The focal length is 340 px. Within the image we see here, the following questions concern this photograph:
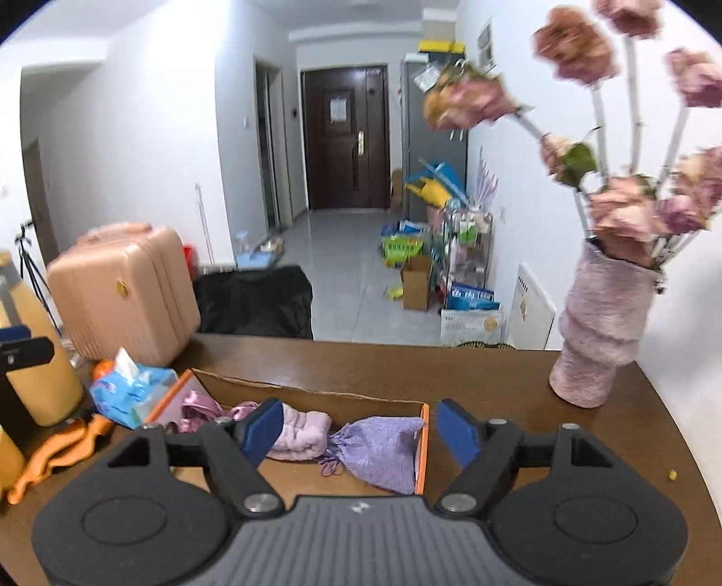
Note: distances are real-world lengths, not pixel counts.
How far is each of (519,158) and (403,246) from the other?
55.95 inches

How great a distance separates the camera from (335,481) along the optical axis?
360mm

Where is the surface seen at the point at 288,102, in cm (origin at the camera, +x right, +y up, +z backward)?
(-92.9, 279.1, -344.9)

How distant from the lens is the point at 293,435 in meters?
0.373

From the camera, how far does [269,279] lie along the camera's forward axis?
1163mm

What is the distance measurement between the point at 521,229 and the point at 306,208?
380.2 centimetres

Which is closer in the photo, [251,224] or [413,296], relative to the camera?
[413,296]

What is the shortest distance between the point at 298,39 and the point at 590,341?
187.57 inches

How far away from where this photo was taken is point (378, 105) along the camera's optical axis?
3.720 meters

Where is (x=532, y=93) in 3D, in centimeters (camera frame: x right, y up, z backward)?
(67.8, 92.8, -97.3)

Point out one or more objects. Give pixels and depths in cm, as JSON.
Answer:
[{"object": "lilac pouch", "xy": [384, 446], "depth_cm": 33.3}]

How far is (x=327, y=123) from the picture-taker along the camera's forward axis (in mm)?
3920

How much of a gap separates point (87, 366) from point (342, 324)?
5.322 feet

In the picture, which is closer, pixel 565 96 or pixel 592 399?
pixel 592 399

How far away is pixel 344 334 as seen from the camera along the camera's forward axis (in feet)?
6.548

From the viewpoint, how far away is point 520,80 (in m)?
1.057

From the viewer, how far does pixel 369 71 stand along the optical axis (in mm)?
3463

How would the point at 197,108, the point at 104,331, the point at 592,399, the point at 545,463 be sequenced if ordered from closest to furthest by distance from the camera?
the point at 545,463, the point at 592,399, the point at 104,331, the point at 197,108
